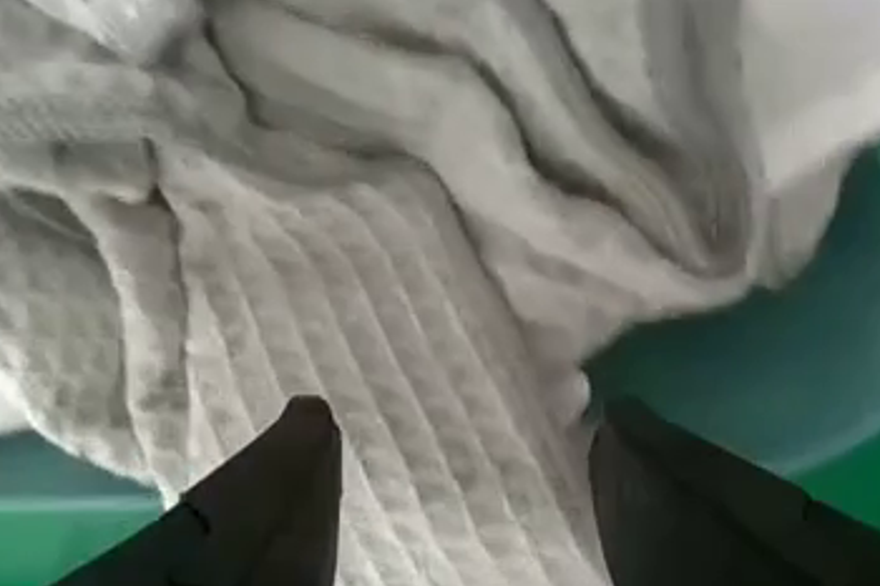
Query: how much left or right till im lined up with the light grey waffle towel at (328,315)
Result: 0.021 m to the left.
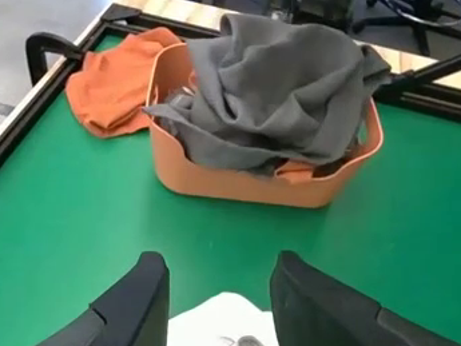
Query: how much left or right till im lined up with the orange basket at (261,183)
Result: 0.090 m to the right.
